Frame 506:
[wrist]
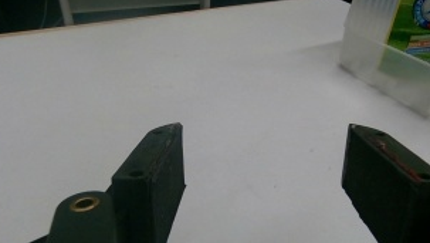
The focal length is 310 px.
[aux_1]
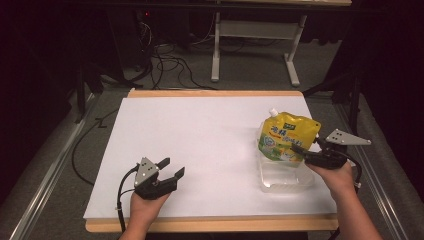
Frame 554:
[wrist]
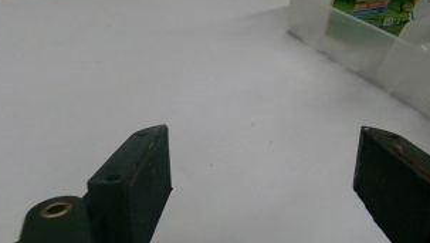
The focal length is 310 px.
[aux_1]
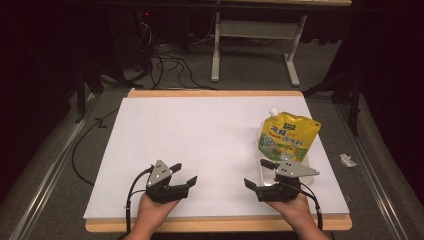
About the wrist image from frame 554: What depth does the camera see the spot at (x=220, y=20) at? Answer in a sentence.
Along the camera's viewing axis, the spot at (x=220, y=20) is 14.8 inches out.
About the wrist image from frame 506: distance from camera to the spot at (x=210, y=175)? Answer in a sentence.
From where the picture was taken, the spot at (x=210, y=175) is about 9.0 inches away.
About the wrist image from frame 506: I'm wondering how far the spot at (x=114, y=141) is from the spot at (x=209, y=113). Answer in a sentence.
Taking depth into account, the spot at (x=209, y=113) and the spot at (x=114, y=141) are 3.5 inches apart.
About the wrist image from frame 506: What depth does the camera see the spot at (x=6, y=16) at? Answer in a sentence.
Along the camera's viewing axis, the spot at (x=6, y=16) is 56.2 inches out.
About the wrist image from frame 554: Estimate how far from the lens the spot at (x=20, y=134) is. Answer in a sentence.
The distance from the camera to the spot at (x=20, y=134) is 8.7 inches.
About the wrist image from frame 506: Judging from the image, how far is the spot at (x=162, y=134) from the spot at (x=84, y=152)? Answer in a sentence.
The direct distance between the spot at (x=162, y=134) and the spot at (x=84, y=152) works out to 6.8 inches.
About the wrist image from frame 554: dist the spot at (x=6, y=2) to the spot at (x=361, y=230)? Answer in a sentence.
The spot at (x=6, y=2) and the spot at (x=361, y=230) sit about 16.6 inches from each other.
